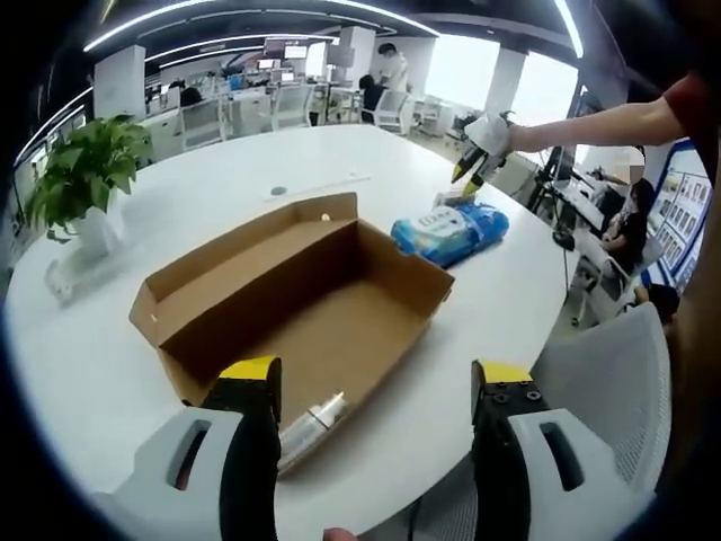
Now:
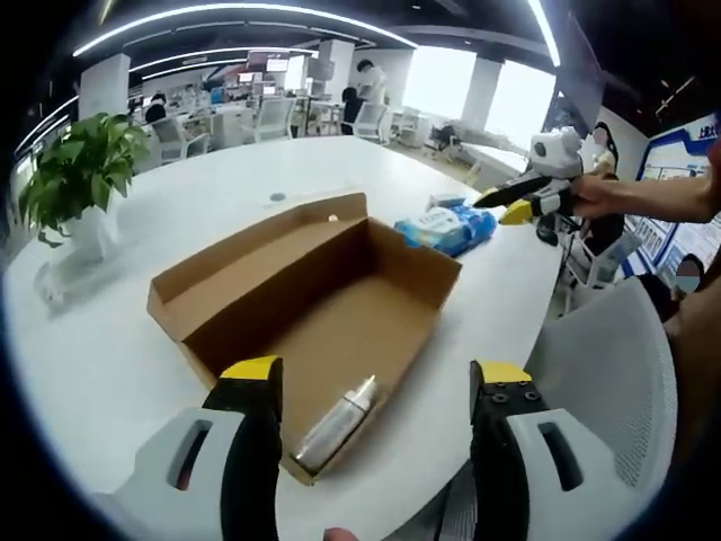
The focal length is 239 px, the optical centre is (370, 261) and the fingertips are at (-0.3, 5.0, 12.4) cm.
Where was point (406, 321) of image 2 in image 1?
[391, 331]
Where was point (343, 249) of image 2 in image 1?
[330, 253]
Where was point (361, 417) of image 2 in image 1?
[322, 432]
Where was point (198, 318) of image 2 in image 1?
[178, 323]
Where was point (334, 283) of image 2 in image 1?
[322, 287]
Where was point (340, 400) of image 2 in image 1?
[304, 414]
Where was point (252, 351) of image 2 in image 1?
[234, 355]
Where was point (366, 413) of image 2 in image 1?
[328, 428]
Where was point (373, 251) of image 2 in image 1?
[364, 255]
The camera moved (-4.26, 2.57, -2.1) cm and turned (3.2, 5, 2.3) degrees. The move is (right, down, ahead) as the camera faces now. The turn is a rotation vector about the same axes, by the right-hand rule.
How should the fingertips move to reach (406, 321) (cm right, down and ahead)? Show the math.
Match in image 1: (391, 331)
Lens distortion: small
Without the rotation = (391, 331) rotated by (-3.2, -5, -2.3) degrees = (373, 345)
Parallax in x = 373 - 406 = -33 px
Pixels from centre = 373 - 370 = 3 px
Depth = (focal length · move right - pixels from centre · move ahead) / parallax = (239 · (-4.26) - 3 · (-2.1)) / (-33) = (-1018.14 - (-6.3)) / (-33) = -1011.84 / (-33) = 30.7 cm
Right of the camera ≈ 4.7 cm
Down from the camera ≈ 7.9 cm
Offset = (right, down, depth) - fingertips = (4.7, 7.9, 30.7) - (-0.3, 5.0, 12.4) = (5.0, 2.9, 18.3) cm
Between the fingers? no
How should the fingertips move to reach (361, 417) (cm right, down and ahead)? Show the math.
Match in image 1: (322, 432)
Lens distortion: too large to triangulate
Depth by eye ≈ 18.8 cm
Right of the camera ≈ -0.9 cm
Down from the camera ≈ 14.5 cm
Offset = (right, down, depth) - fingertips = (-0.9, 14.5, 18.8) - (-0.3, 5.0, 12.4) = (-0.6, 9.5, 6.4) cm
Between the fingers? no
